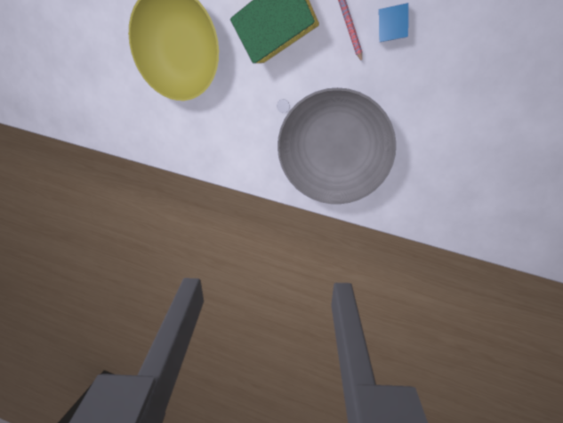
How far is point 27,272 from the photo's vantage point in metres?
2.05

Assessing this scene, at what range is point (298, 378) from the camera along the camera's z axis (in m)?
1.75

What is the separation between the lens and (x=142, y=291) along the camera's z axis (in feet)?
5.88

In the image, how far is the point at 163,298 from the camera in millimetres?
1769

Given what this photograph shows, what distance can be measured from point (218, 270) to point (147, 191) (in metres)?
0.52

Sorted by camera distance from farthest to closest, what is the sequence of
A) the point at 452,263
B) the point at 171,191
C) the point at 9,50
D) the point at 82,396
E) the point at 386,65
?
the point at 82,396 → the point at 171,191 → the point at 452,263 → the point at 9,50 → the point at 386,65

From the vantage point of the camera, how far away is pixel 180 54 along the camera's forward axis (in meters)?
0.42

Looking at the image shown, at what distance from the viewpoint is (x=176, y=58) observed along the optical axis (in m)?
0.43

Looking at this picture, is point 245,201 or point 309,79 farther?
point 245,201

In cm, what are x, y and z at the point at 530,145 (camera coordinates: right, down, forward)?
(29.8, -7.9, 36.1)

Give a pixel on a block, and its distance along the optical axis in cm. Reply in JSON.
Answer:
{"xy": [393, 22], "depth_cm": 33.2}

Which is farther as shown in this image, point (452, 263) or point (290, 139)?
point (452, 263)

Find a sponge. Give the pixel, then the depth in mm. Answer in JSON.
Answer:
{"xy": [273, 25], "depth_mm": 345}

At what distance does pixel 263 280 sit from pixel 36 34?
122.5 cm

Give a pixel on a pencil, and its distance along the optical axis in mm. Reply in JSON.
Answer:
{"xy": [350, 28], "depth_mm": 352}

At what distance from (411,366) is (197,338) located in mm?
1208

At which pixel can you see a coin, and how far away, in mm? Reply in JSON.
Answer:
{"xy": [283, 106], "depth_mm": 419}

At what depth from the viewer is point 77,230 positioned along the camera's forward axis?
5.604 feet

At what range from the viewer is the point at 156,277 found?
66.91 inches

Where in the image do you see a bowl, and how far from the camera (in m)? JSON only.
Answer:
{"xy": [336, 145], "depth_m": 0.420}

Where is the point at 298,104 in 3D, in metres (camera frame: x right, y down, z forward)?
(0.021, -0.134, 0.379)

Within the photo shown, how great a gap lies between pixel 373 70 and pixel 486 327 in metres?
1.33
